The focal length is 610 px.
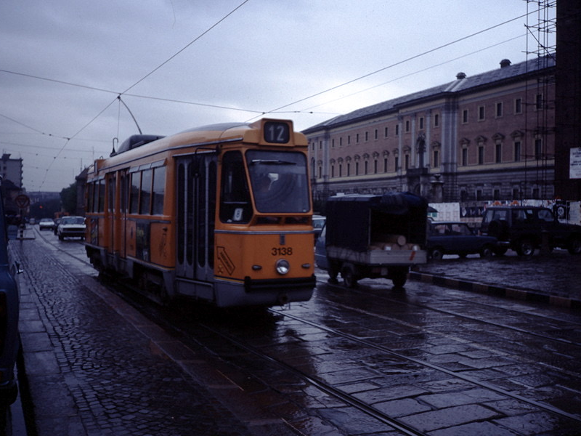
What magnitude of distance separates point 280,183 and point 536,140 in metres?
50.2

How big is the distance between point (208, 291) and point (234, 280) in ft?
2.05

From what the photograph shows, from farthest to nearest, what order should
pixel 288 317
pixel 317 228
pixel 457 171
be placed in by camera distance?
pixel 457 171, pixel 317 228, pixel 288 317

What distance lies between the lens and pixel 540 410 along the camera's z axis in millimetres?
5327

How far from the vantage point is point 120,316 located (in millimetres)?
9453

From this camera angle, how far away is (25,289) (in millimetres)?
12752

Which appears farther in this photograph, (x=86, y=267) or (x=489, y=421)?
(x=86, y=267)

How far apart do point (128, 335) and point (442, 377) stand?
13.4 ft

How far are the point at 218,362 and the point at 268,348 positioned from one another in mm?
927

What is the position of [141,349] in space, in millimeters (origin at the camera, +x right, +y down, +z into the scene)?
(-1780, 1572, 7302)

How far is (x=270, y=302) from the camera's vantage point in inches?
335

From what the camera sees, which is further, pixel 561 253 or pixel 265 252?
pixel 561 253

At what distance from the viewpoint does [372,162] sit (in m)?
75.2

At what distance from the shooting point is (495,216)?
25760 millimetres

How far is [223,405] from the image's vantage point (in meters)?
5.38

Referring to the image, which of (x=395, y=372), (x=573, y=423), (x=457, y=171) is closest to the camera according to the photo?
(x=573, y=423)

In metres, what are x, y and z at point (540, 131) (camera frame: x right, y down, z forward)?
(19.26, -6.68, 47.61)

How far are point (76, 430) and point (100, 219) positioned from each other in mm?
10519

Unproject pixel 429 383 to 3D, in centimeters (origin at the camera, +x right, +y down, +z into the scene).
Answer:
(138, 164, 613)

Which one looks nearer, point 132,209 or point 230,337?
point 230,337

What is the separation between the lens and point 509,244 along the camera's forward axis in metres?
24.8

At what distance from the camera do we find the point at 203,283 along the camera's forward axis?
29.1ft

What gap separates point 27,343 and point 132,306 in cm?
368
